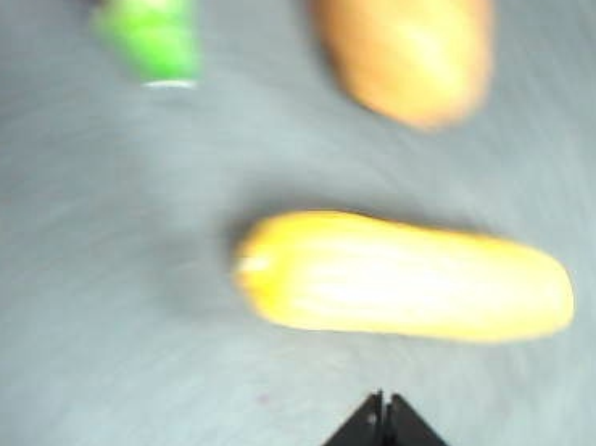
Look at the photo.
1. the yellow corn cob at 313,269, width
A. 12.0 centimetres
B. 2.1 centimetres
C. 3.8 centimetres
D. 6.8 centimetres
C
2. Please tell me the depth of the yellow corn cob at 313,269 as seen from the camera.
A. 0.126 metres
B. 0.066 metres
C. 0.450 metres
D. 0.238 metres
D
